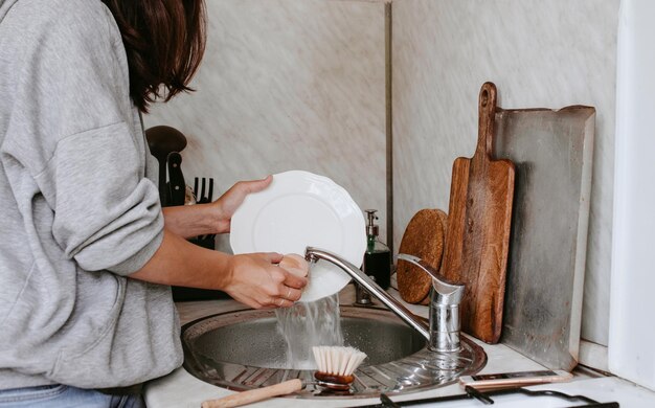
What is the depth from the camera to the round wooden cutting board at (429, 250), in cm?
153.7
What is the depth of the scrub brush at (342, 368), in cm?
108.8
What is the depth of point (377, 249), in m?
1.714
